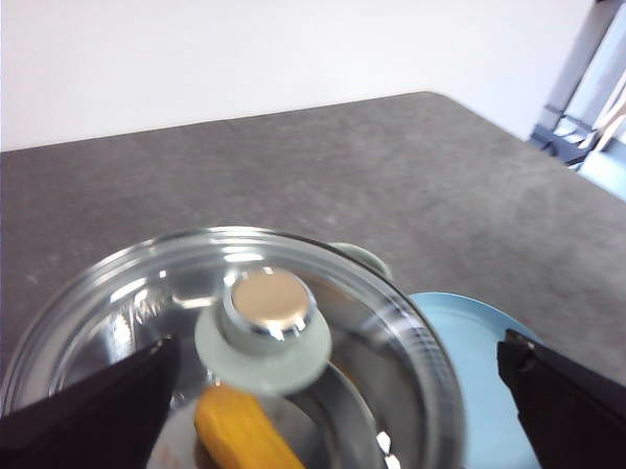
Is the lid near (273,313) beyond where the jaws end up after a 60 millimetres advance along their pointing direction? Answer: Yes
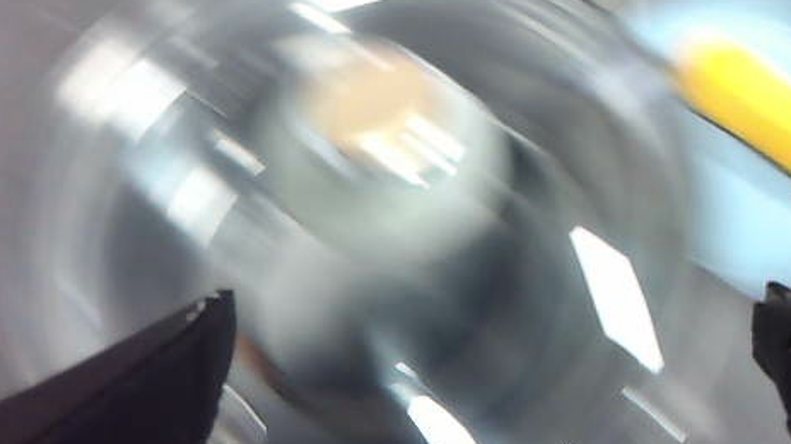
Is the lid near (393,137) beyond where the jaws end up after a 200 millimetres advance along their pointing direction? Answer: No
